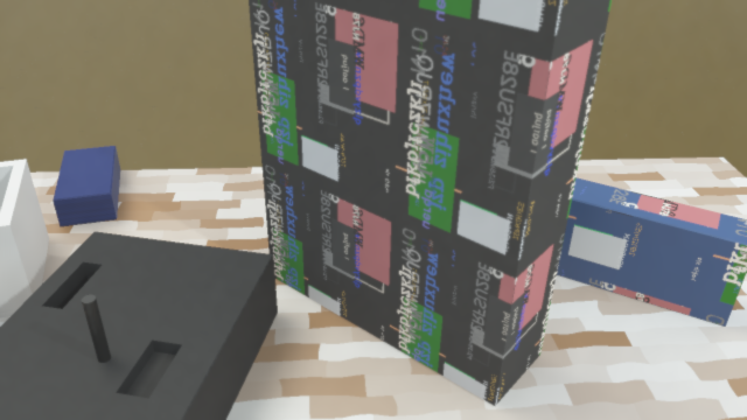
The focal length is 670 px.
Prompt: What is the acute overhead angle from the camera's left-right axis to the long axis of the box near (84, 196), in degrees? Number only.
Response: 74

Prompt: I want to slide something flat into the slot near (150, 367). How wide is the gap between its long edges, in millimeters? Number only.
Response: 15

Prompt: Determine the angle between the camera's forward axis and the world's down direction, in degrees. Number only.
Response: 58

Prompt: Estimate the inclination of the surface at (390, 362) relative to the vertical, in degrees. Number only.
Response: 90

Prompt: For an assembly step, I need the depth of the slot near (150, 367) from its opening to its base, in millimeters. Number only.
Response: 7

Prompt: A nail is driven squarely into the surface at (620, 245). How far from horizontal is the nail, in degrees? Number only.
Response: 0

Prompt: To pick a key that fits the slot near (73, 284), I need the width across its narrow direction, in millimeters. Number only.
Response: 11

